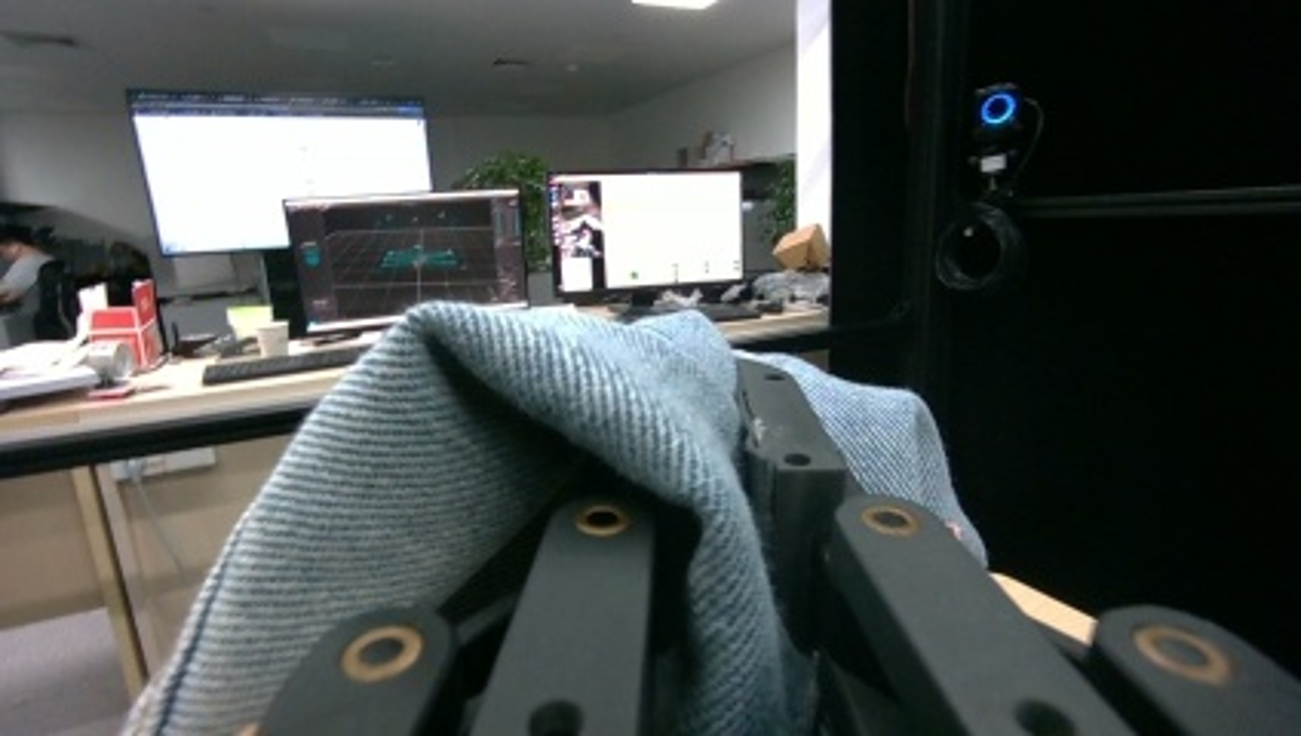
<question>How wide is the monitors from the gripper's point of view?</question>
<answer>0.34m.</answer>
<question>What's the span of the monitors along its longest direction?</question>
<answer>0.58m.</answer>
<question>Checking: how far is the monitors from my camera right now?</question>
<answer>1.99m.</answer>
